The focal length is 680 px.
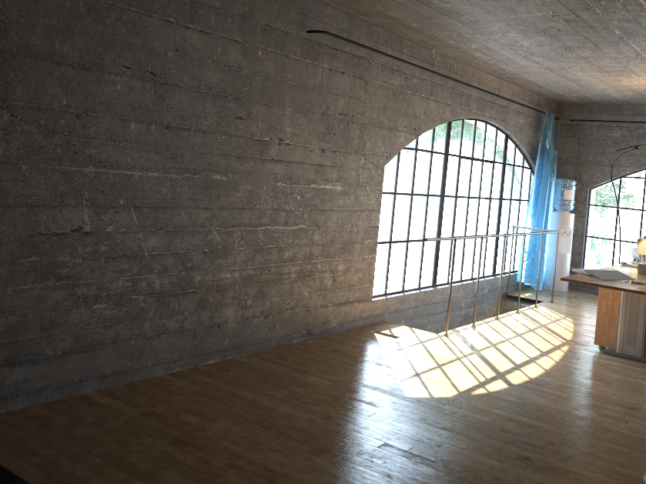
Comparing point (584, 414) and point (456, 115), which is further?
point (456, 115)

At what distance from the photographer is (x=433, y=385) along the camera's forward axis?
4.44 meters

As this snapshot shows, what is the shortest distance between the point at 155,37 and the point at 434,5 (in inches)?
77.7

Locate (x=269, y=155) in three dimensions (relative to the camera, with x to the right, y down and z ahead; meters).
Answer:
(-0.37, -0.59, 4.63)

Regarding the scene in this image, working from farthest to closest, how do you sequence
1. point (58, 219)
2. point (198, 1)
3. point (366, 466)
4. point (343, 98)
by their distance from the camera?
point (343, 98), point (198, 1), point (58, 219), point (366, 466)

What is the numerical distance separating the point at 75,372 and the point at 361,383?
1679 mm

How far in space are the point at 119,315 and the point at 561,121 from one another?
7.19 m

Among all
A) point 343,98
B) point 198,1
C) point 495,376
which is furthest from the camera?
point 343,98

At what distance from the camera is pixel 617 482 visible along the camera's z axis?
3.22 m

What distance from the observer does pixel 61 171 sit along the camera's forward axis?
3421 mm

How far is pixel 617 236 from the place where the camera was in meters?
23.5

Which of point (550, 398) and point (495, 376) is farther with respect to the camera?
point (495, 376)

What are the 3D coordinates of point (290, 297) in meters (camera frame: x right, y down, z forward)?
(-0.23, 0.40, 5.04)

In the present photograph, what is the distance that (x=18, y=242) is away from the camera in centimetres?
331

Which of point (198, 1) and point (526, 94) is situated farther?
point (526, 94)

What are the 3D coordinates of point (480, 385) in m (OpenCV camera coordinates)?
(1.03, 0.93, 4.53)

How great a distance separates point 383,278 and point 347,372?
1620cm

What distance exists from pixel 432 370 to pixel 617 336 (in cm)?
191

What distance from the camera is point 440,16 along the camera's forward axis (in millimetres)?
4877

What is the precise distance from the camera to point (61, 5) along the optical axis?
3.26 m

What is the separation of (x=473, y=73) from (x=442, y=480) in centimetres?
492

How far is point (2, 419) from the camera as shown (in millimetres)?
3317

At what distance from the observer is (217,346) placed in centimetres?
451
